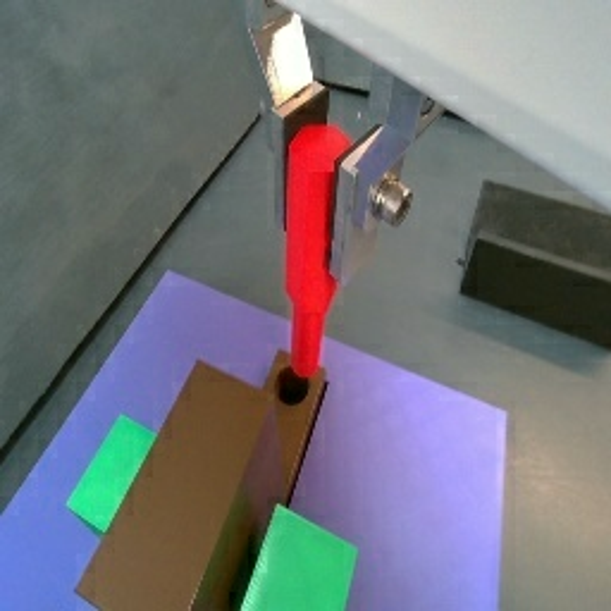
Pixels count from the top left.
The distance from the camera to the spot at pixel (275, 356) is 9 inches.
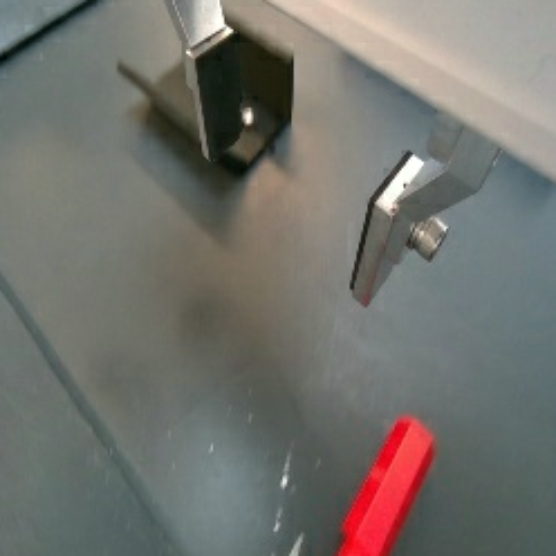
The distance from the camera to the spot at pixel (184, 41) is 6 inches.
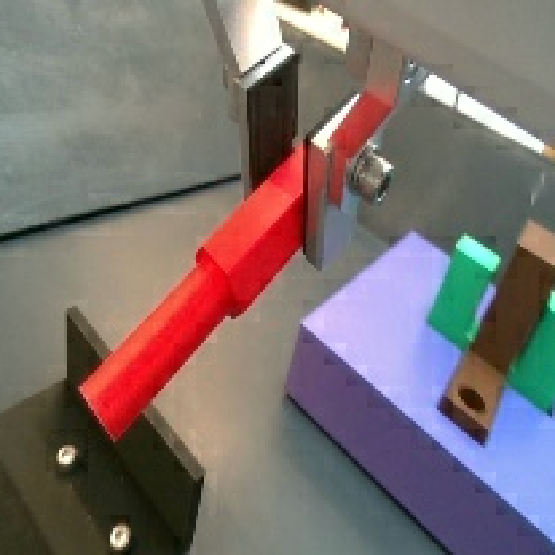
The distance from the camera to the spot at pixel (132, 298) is 14 inches.
